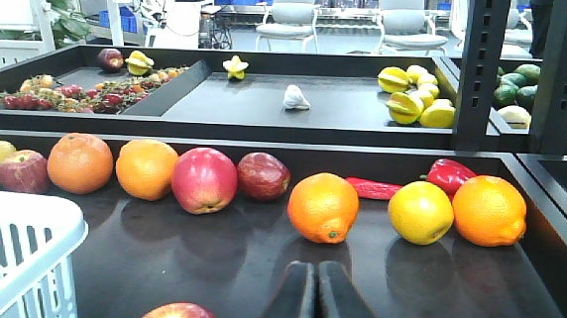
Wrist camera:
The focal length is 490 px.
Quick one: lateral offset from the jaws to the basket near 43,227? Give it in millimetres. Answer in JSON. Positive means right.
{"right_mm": -234}
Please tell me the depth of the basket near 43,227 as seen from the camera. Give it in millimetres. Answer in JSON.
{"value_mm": 426}
